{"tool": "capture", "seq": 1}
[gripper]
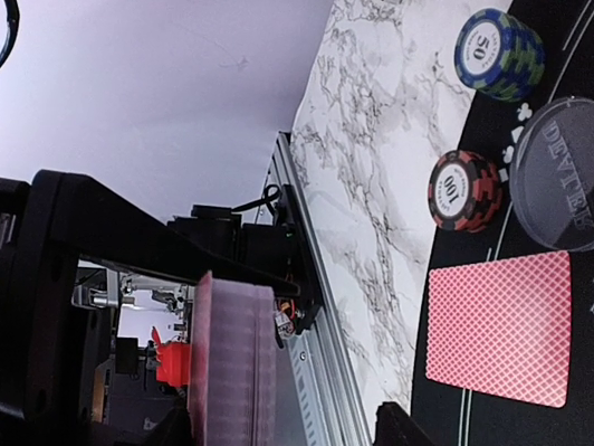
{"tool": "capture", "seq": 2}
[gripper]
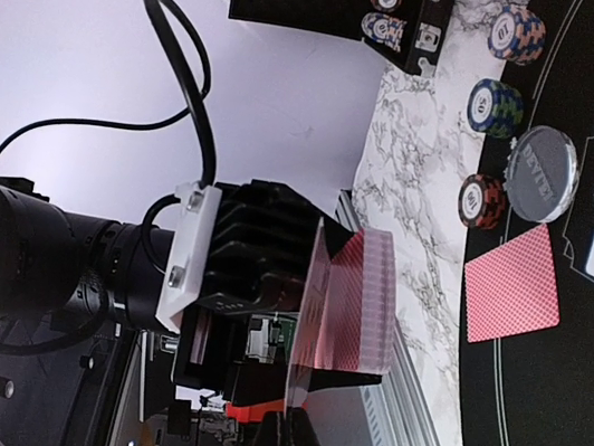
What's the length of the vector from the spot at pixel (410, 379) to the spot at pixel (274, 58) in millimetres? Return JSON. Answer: {"estimate_mm": 499}
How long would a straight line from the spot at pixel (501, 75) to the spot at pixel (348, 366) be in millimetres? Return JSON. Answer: {"estimate_mm": 242}
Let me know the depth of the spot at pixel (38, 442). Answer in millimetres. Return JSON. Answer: {"estimate_mm": 2960}
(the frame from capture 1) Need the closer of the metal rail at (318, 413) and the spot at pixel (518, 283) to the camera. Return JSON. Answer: {"estimate": "spot at pixel (518, 283)"}
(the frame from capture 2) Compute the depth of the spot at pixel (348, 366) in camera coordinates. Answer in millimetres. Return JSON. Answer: {"estimate_mm": 159}
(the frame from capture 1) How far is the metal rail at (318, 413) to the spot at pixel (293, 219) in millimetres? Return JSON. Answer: {"estimate_mm": 225}
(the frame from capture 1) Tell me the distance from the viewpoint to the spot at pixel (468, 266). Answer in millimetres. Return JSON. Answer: {"estimate_mm": 184}
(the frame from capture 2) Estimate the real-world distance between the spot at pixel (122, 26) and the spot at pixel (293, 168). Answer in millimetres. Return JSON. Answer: {"estimate_mm": 389}
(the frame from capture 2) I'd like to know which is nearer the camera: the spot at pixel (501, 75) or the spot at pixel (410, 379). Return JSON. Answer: {"estimate": "spot at pixel (501, 75)"}
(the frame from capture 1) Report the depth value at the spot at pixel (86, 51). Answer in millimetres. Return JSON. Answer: {"estimate_mm": 456}
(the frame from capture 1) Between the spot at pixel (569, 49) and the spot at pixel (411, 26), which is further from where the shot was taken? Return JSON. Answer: {"estimate": "spot at pixel (411, 26)"}
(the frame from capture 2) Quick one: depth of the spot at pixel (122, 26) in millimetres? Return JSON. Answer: {"estimate_mm": 525}
